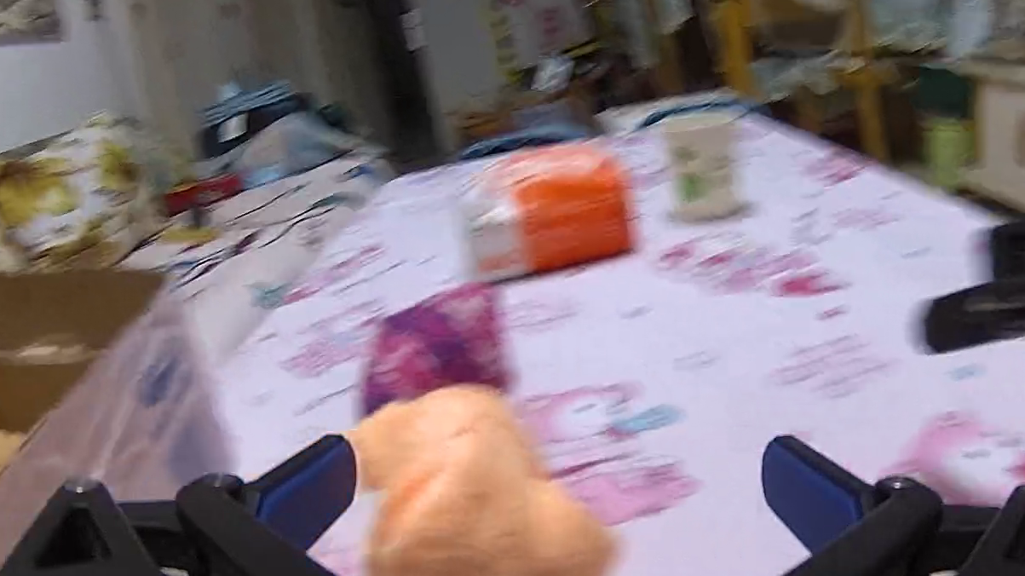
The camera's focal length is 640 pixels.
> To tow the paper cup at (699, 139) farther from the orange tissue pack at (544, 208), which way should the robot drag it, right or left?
Right.
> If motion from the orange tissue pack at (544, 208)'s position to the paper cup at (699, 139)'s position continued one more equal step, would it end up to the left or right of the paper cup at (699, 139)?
Right.
